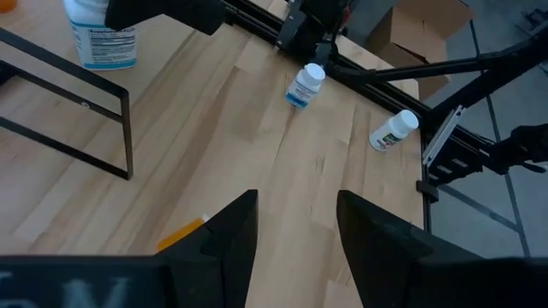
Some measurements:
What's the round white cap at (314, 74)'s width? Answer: I'd say 1.6 in.
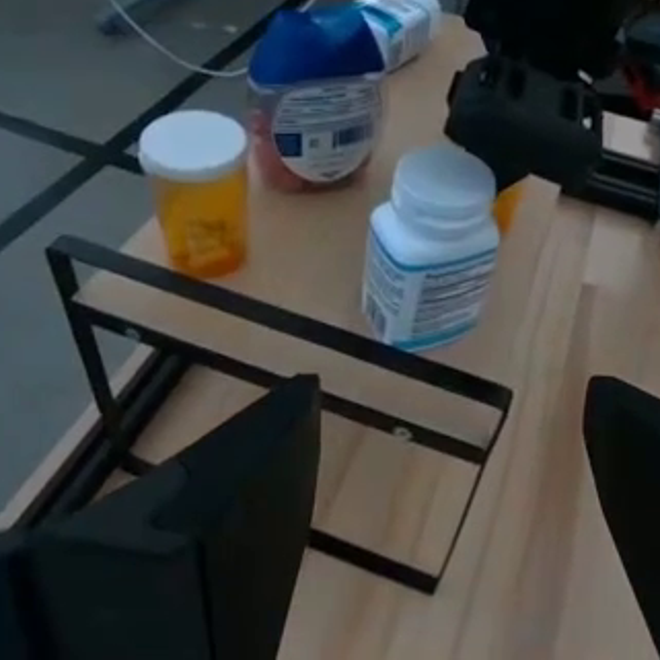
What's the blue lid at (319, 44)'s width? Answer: I'd say 1.3 in.
